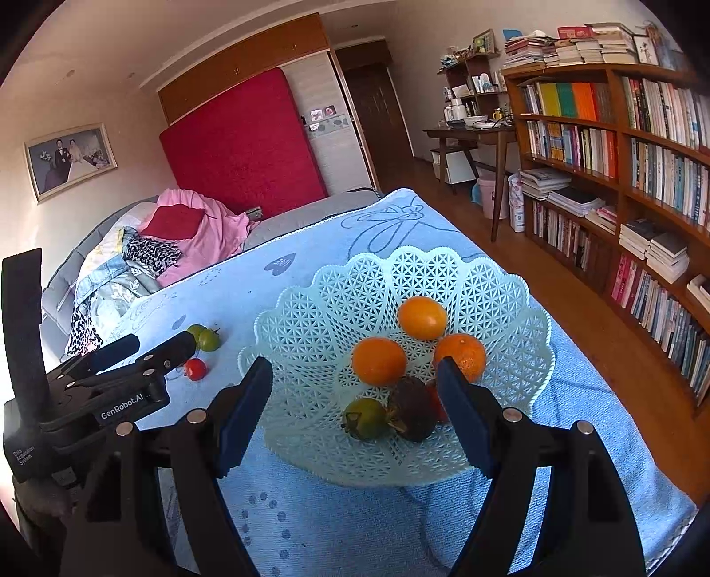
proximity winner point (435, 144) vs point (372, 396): point (372, 396)
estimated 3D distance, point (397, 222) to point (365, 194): 1.7 m
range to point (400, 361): 0.2 m
